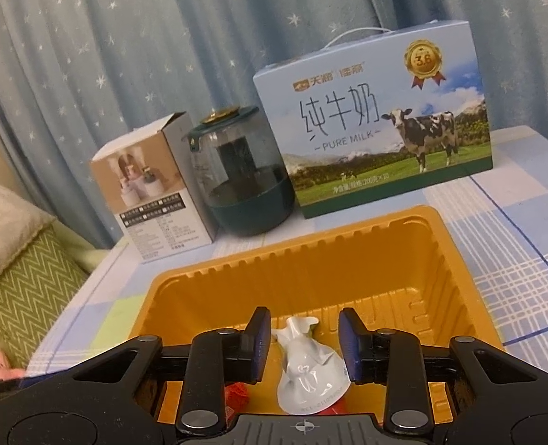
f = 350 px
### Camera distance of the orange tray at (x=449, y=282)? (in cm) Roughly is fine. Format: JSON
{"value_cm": 22}

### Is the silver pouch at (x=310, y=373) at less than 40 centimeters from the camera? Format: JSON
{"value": true}

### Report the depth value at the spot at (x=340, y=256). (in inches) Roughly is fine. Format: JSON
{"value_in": 12}

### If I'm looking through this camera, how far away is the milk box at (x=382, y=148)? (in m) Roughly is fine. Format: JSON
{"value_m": 0.43}

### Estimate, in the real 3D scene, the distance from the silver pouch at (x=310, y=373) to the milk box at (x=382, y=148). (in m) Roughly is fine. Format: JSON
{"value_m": 0.30}

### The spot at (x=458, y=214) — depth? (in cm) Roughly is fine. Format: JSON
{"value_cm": 37}

